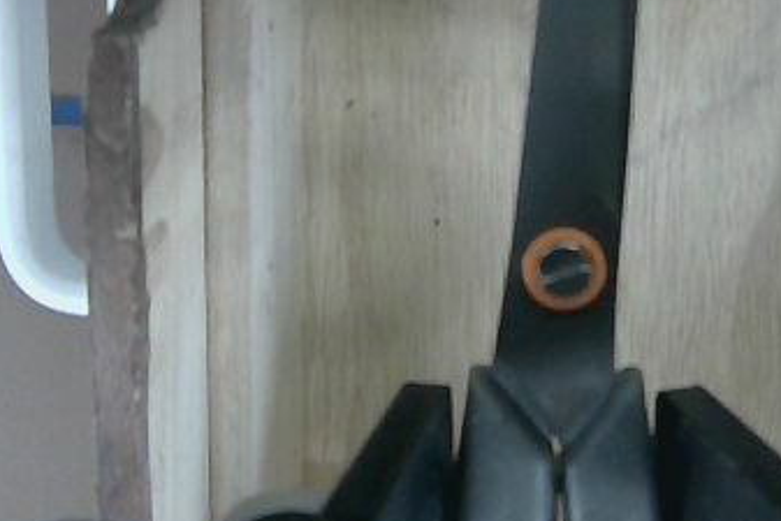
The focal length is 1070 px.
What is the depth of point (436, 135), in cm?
24.1
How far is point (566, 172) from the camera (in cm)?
13.9
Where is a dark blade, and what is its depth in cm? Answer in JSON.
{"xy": [557, 360], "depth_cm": 13.8}
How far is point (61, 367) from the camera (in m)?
0.38
